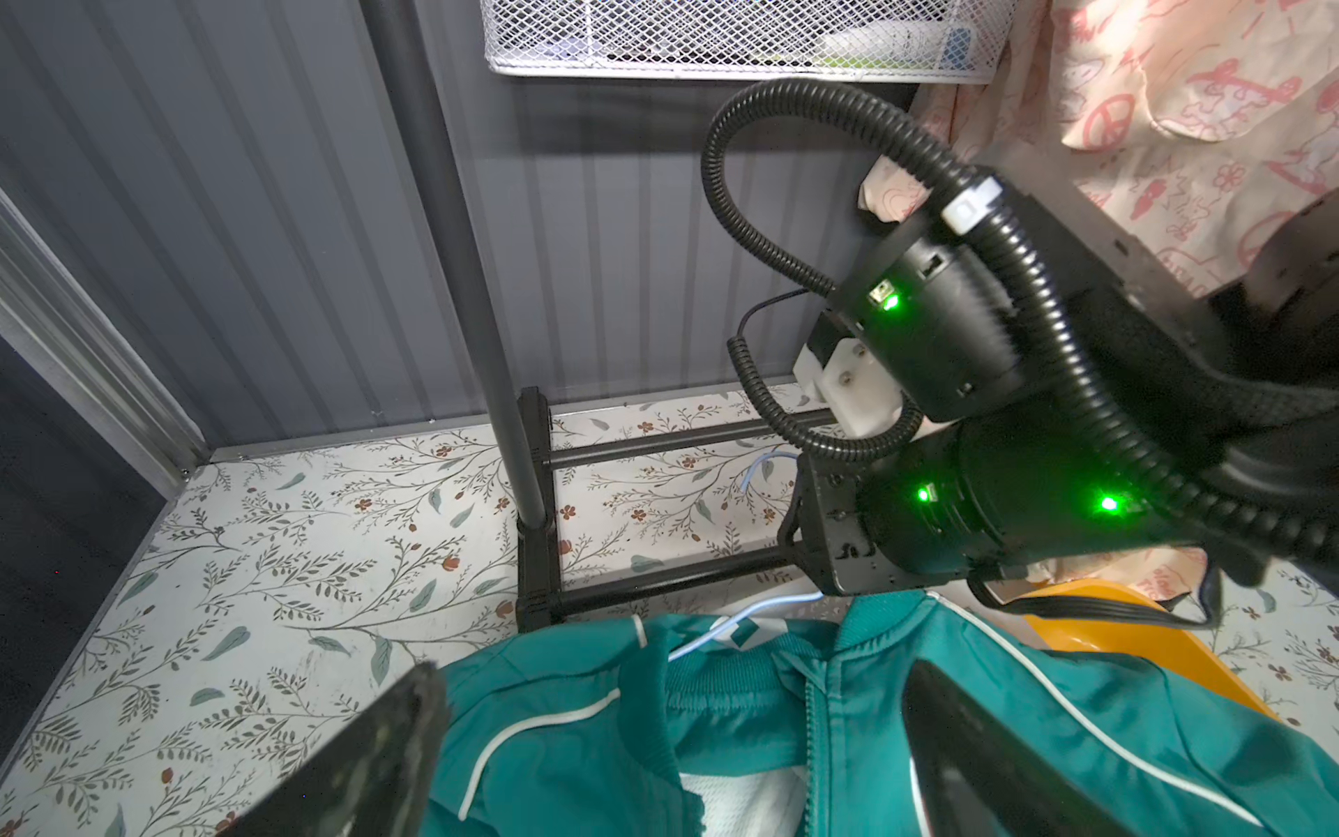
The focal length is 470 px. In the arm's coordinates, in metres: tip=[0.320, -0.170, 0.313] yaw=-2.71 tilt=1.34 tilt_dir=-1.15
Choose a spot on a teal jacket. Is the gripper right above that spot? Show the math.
Teal jacket: at (1220, 768)
Going straight down, the gripper lands: below the picture
Offset right in the picture ≈ 0.221 m
Offset up in the picture ≈ 0.016 m
Picture right, in the arm's axes = (cos(yaw), sin(yaw)) = (cos(-2.71), sin(-2.71)) = (-0.908, -0.418)
Picture up, in the arm's axes = (-sin(yaw), cos(yaw)) = (0.418, -0.908)
Move = offset right × picture right + offset up × picture up = 0.221 × (-0.908, -0.418) + 0.016 × (0.418, -0.908) = (-0.194, -0.107) m
Goal = tip + move = (0.320, -0.170) + (-0.194, -0.107) = (0.126, -0.277) m
Distance to move = √((-0.194)² + (-0.107)²) = 0.222 m
Lined up (within 0.02 m)? 0.222 ≥ 0.02, so no
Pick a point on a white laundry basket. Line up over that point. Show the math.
White laundry basket: at (616, 39)
Going straight down, the gripper lands: below the picture
Offset right in the picture ≈ -0.038 m
Offset up in the picture ≈ 0.340 m
Picture right, in the arm's axes = (cos(yaw), sin(yaw)) = (cos(-2.71), sin(-2.71)) = (-0.908, -0.418)
Picture up, in the arm's axes = (-sin(yaw), cos(yaw)) = (0.418, -0.908)
Move = offset right × picture right + offset up × picture up = -0.038 × (-0.908, -0.418) + 0.340 × (0.418, -0.908) = (0.177, -0.293) m
Goal = tip + move = (0.320, -0.170) + (0.177, -0.293) = (0.497, -0.463) m
Distance to move = √(0.177² + (-0.293)²) = 0.342 m
Lined up before moving (within 0.02 m)? 0.342 ≥ 0.02, so no
